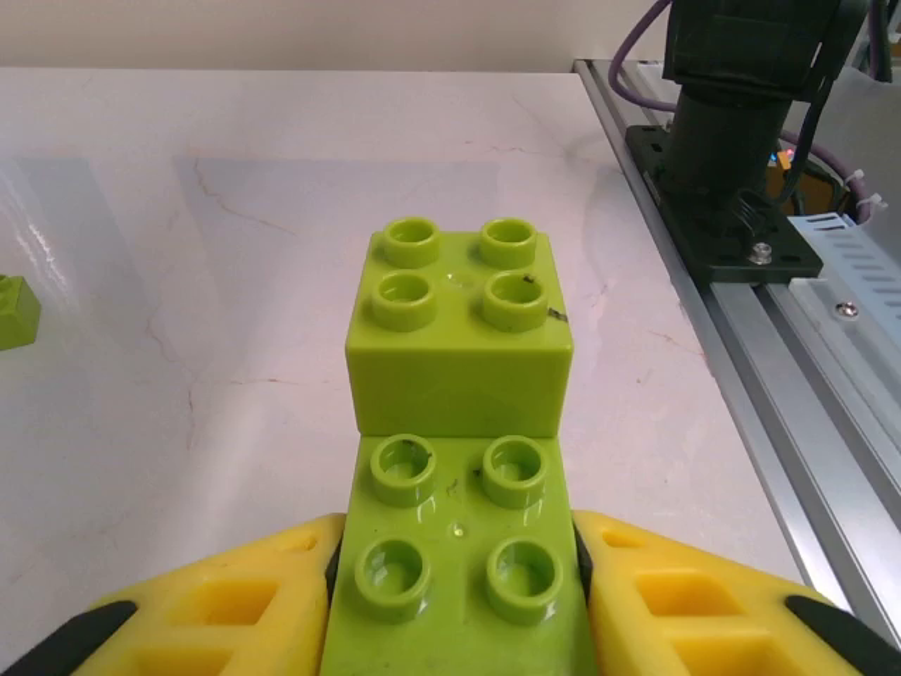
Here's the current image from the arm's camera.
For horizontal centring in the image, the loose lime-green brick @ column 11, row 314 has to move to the right.
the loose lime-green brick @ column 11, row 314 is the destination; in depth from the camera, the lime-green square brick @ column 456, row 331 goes farther
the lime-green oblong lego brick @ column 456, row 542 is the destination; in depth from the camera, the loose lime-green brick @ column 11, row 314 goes closer
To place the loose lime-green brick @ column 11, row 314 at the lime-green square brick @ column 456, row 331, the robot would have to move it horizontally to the right in the image.
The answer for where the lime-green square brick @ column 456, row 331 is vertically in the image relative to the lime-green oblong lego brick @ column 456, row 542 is up.
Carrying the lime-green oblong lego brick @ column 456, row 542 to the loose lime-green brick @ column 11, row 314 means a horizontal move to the left in the frame.
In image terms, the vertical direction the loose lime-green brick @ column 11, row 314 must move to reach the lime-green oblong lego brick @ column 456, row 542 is down.
